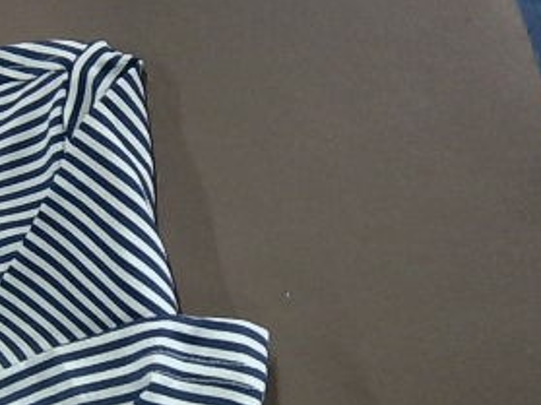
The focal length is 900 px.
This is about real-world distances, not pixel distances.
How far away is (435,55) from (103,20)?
5.10 inches

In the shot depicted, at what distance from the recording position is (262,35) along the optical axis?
33.4 cm

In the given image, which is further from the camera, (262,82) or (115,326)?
(262,82)

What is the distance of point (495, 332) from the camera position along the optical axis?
0.953 ft

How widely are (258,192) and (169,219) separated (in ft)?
0.117

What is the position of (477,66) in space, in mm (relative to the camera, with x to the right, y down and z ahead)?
(68, -44, 309)

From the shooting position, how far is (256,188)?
324mm

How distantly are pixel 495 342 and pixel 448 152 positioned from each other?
6.4 cm

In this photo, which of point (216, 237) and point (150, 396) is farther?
point (216, 237)

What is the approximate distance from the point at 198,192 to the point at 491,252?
0.346 ft

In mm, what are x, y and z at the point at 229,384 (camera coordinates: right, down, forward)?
(-13, 60, 289)

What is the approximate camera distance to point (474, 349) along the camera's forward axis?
29.1cm

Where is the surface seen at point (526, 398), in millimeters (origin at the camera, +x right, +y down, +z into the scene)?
(80, 61, 284)

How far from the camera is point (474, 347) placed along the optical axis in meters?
0.291

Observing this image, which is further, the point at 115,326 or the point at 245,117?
the point at 245,117

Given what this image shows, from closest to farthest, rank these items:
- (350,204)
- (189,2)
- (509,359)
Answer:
(509,359) < (350,204) < (189,2)

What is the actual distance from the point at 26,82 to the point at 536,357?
216mm

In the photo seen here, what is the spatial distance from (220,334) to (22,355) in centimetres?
8.6

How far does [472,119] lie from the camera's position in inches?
12.05

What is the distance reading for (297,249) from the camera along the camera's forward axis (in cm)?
31.5

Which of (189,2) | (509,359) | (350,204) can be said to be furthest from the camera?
(189,2)

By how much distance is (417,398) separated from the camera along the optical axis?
11.55 inches

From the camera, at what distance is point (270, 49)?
1.091ft
